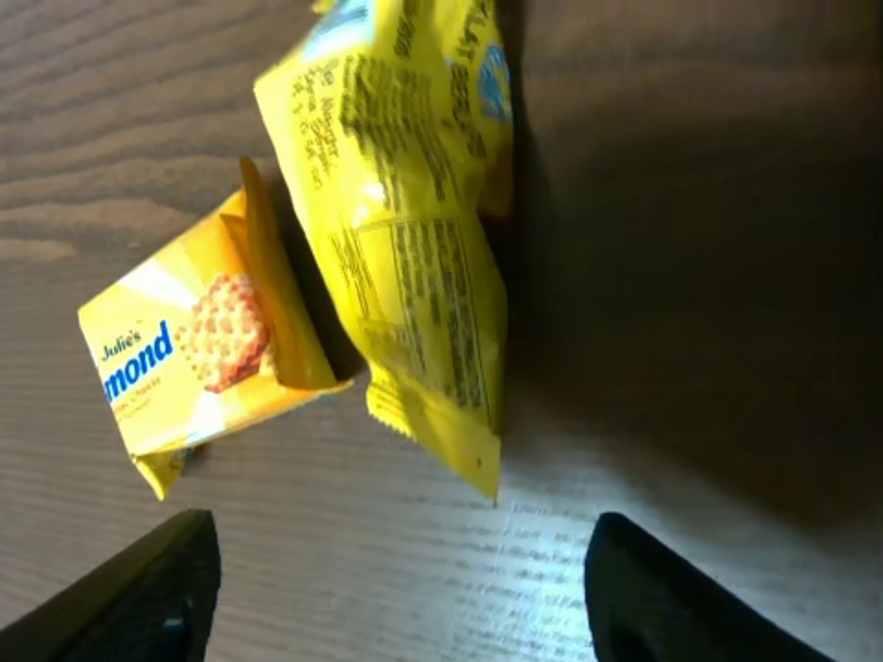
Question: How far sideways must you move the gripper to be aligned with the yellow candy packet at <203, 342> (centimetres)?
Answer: 4.6 centimetres to the left, approximately.

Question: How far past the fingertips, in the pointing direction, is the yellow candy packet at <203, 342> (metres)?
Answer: Roughly 0.057 metres.

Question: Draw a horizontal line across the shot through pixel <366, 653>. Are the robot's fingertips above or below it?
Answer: In the shot, the robot's fingertips are above pixel <366, 653>.

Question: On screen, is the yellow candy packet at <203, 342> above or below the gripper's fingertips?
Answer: The yellow candy packet at <203, 342> appears above the gripper's fingertips in the image.

